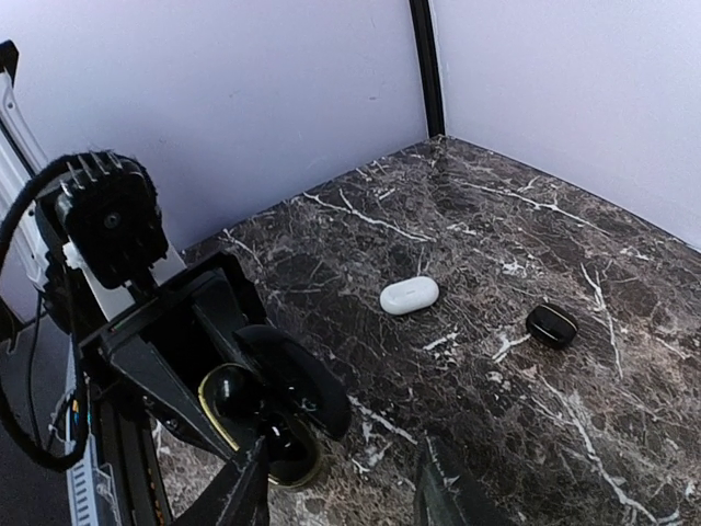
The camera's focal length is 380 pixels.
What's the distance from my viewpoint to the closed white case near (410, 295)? Roughly 0.405 m.
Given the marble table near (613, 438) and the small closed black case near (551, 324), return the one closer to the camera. The marble table.
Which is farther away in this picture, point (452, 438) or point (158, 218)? Point (452, 438).
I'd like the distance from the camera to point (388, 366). Roughly 0.363 m.
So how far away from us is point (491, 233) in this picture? Roughly 0.487 m.
